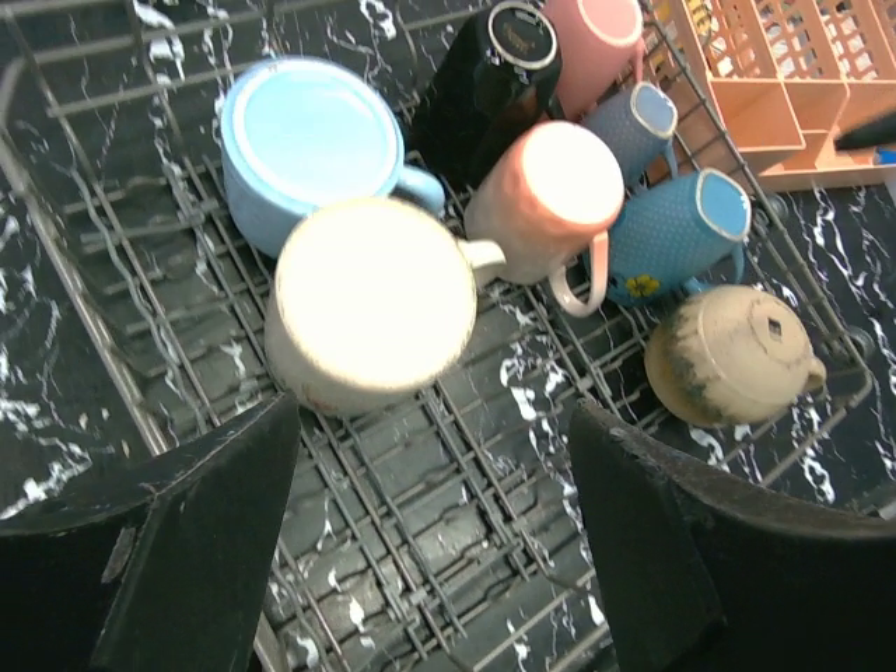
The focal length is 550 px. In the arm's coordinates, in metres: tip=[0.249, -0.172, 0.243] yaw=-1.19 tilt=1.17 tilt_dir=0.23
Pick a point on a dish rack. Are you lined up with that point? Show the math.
Dish rack: at (430, 535)
Spot straight below the gripper: (320, 455)
Offset right in the image ~ 0.077 m
Offset up in the image ~ -0.050 m
Image right, in the arm's axes = (cos(yaw), sin(yaw)) = (cos(-1.19), sin(-1.19)) = (0.372, -0.928)
Image up, in the arm's axes = (-sin(yaw), cos(yaw)) = (0.928, 0.372)
Move = offset right * image right + offset up * image up = 0.077 * (0.372, -0.928) + (-0.050) * (0.928, 0.372) = (-0.018, -0.090) m
Goal = tip + move = (0.249, -0.172) + (-0.018, -0.090) = (0.231, -0.262) m
Length of the move = sqrt((-0.018)**2 + (-0.090)**2) = 0.092 m
Lined up (within 0.02 m)? 0.092 >= 0.02, so no
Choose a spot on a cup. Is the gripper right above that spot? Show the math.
Cup: at (312, 140)
Spot straight below the gripper: (320, 455)
Offset right in the image ~ -0.027 m
Offset up in the image ~ 0.164 m
Image right, in the arm's axes = (cos(yaw), sin(yaw)) = (cos(-1.19), sin(-1.19)) = (0.372, -0.928)
Image up, in the arm's axes = (-sin(yaw), cos(yaw)) = (0.928, 0.372)
Move = offset right * image right + offset up * image up = -0.027 * (0.372, -0.928) + 0.164 * (0.928, 0.372) = (0.142, 0.086) m
Goal = tip + move = (0.249, -0.172) + (0.142, 0.086) = (0.391, -0.086) m
Length of the move = sqrt(0.142**2 + 0.086**2) = 0.166 m
Lined up (within 0.02 m)? 0.166 >= 0.02, so no
